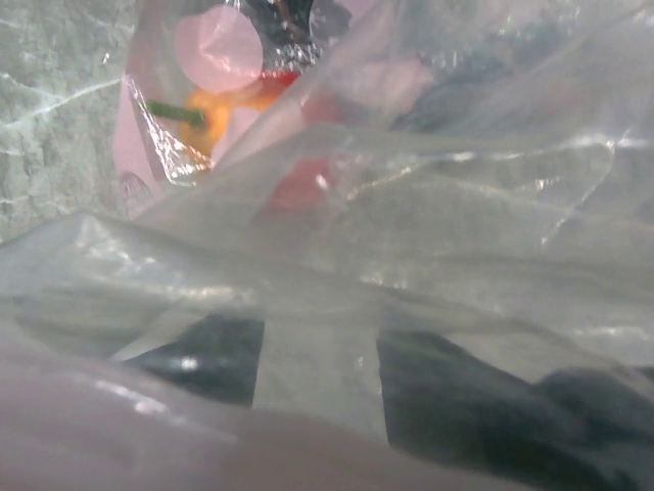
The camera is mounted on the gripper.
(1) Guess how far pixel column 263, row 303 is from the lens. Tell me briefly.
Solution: Close to 20.2 cm.
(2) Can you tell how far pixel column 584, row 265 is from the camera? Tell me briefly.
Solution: Estimated at 19.6 cm.
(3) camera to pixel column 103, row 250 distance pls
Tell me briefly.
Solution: Roughly 20.8 cm.
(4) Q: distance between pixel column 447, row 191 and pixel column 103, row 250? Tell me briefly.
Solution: 16.0 cm
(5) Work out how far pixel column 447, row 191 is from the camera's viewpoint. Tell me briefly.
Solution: Pixel column 447, row 191 sits about 19.6 cm away.
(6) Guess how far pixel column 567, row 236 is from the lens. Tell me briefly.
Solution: 19.5 cm.
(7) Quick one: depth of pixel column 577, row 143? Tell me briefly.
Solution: It's roughly 19.2 cm from the lens.
